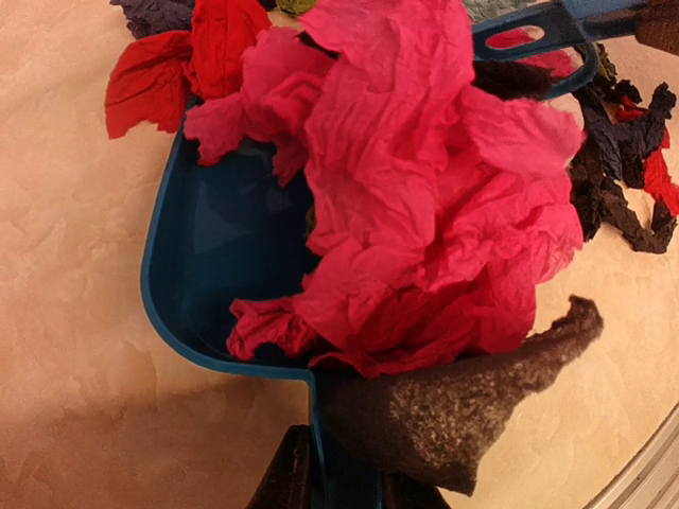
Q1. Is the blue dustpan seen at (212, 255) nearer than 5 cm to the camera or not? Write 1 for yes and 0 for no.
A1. 0

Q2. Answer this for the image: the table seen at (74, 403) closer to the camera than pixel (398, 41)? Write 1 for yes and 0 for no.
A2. 0

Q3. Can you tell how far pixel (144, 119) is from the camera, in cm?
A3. I'd estimate 14 cm.

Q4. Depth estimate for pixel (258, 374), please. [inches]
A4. The camera is 3 in from pixel (258, 374).

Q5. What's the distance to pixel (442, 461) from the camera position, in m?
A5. Somewhere near 0.06 m.

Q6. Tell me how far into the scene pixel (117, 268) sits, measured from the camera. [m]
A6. Roughly 0.12 m from the viewpoint.

